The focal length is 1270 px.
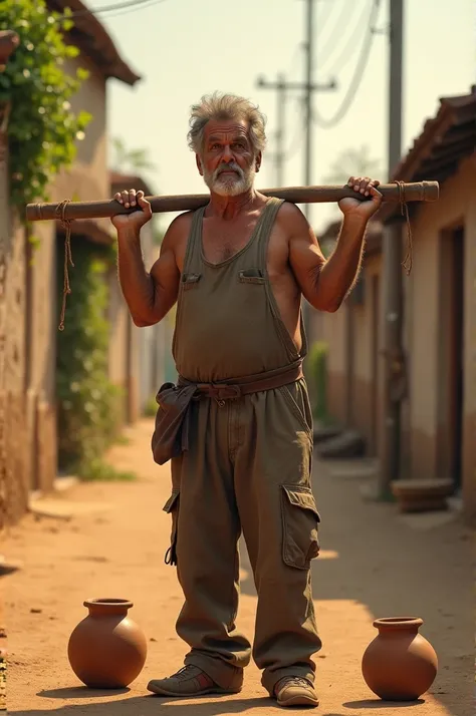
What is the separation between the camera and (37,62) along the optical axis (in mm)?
9656

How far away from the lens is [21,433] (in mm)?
10625

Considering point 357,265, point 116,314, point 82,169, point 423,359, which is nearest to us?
point 357,265

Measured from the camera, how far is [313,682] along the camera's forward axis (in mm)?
5027

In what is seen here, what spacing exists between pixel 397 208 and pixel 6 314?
393 centimetres

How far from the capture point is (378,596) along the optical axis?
7.62 m

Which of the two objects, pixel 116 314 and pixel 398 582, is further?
pixel 116 314

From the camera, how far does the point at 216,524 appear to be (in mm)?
4949

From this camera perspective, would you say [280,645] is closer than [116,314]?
Yes

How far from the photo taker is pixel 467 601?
739cm

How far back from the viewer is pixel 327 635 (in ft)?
21.0

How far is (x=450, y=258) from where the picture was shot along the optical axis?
37.9ft

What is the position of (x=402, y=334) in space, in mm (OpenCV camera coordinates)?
(1684, -242, 13008)

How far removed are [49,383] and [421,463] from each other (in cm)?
383

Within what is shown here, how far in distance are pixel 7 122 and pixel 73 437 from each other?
5.62 meters

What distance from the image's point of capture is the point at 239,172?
4918 millimetres

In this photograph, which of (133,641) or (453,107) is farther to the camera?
(453,107)

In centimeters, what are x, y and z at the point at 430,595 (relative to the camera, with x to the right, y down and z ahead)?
(115, 143, 761)

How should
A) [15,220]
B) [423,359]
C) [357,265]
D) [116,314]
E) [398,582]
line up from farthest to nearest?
[116,314] → [423,359] → [15,220] → [398,582] → [357,265]

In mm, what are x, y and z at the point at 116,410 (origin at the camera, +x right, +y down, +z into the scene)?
(-1610, 702, 16875)

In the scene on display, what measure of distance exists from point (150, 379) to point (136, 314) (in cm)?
2748

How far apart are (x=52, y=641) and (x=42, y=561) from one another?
2751 mm

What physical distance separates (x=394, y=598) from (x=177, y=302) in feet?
10.3
